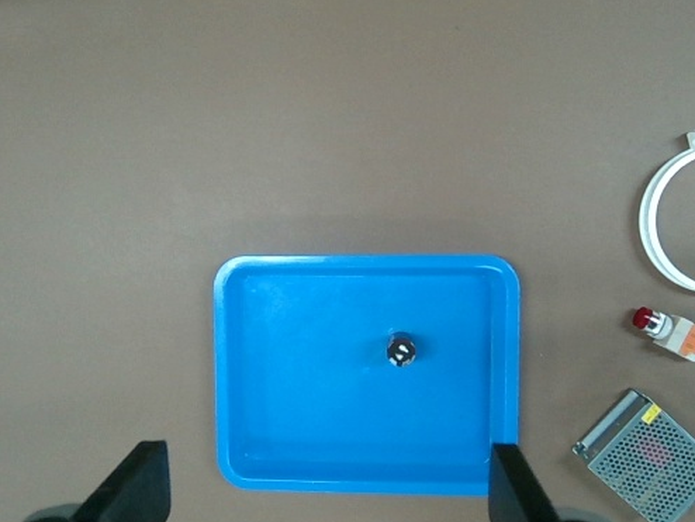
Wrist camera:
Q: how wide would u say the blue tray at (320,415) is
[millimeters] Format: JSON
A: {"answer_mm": 333}
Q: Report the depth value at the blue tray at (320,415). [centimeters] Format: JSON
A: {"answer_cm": 63.0}
